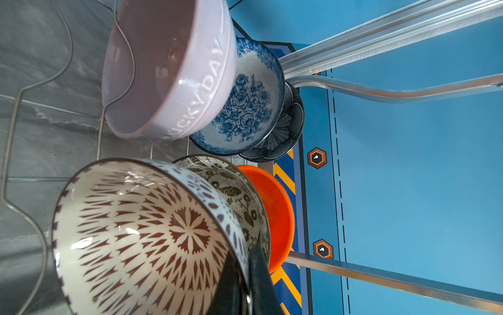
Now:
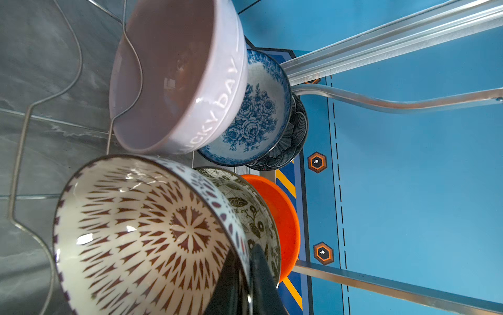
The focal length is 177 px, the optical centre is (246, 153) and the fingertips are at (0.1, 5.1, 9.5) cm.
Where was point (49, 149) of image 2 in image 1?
[33, 135]
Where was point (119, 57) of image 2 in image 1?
[111, 46]
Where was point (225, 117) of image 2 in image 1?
[213, 101]
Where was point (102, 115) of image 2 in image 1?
[89, 103]
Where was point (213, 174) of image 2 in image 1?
[205, 162]
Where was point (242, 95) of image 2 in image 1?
[231, 81]
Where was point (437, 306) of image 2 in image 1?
[434, 296]
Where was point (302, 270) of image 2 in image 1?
[300, 262]
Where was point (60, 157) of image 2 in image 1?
[45, 144]
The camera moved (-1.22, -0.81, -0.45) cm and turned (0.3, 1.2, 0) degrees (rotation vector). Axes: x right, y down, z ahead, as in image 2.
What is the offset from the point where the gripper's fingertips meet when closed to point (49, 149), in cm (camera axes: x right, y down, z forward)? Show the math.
Same point in image 1: (33, 135)
Lens distortion: small
Without the rotation = (33, 135) rotated by (-0.3, -1.2, 0) degrees = (24, 135)
Shift in x = 24 - 49 = -25 px
Pixels from centre = 24 - 246 = -222 px
Depth = (focal length * move right - pixels from centre * move ahead) / shift = (177 * (-1.22) - (-222) * (-0.45)) / (-25) = (-215.94 - 99.9) / (-25) = -315.84 / (-25) = 12.6 cm
Right of the camera = (x - centre x) * depth / focal length = (49 - 246) * 12.6 / 177 = -14.0 cm
Down from the camera = (y - centre y) * depth / focal length = (149 - 153) * 12.6 / 177 = -0.3 cm
From the fingertips = (right, down, depth) - fingertips = (-14.0, -0.3, 12.6) - (0.1, 5.1, 9.5) = (-14.1, -5.4, 3.1) cm
Between the fingers? no
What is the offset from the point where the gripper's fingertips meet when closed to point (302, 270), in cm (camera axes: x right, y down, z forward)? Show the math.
Same point in image 1: (300, 262)
Lens distortion: small
Without the rotation = (300, 262) rotated by (-0.3, -1.2, 0) degrees = (296, 263)
Shift in y = 263 - 270 = -7 px, too small to triangulate
Estimated depth ≈ 25.9 cm
Right of the camera ≈ 8.2 cm
Down from the camera ≈ 15.9 cm
From the fingertips = (right, down, depth) - fingertips = (8.2, 15.9, 25.9) - (0.1, 5.1, 9.5) = (8.1, 10.8, 16.4) cm
Between the fingers? no
